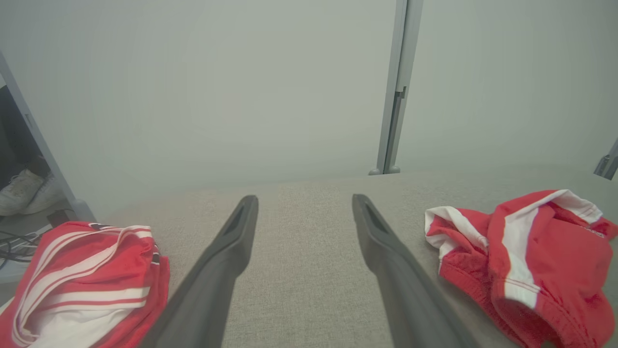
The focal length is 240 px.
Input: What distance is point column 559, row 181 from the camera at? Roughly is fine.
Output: about 47cm
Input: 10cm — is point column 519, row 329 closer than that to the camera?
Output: no
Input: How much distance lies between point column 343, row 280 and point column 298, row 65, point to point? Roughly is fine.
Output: about 56cm
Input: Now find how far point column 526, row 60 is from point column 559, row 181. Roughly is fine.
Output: about 48cm
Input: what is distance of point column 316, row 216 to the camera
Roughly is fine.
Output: about 38cm
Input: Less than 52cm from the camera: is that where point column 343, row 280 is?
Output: yes
